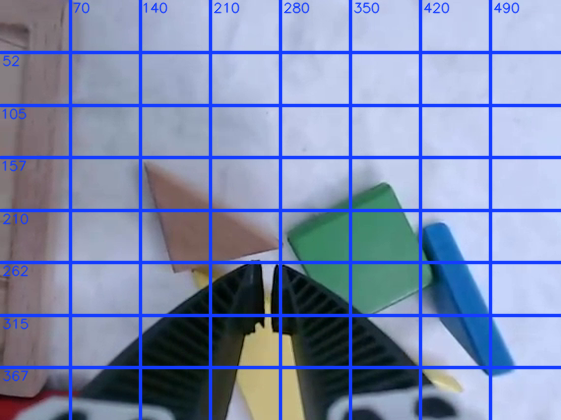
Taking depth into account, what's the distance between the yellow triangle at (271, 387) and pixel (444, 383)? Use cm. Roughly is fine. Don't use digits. six centimetres
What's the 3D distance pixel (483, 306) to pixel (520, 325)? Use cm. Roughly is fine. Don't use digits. four centimetres
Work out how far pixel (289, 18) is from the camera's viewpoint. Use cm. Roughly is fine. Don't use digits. thirteen centimetres
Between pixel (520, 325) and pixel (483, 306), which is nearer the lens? pixel (483, 306)
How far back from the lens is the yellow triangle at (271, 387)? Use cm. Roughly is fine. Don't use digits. fourteen centimetres
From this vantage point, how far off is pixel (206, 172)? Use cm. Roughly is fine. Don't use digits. fourteen centimetres
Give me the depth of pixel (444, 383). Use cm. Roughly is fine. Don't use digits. fifteen centimetres
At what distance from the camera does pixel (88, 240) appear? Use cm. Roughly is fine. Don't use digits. fourteen centimetres
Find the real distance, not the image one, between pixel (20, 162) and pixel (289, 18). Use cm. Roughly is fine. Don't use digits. nine centimetres
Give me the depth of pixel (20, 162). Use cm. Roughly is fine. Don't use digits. thirteen centimetres
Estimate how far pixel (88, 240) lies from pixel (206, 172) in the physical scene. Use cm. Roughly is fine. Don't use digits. four centimetres
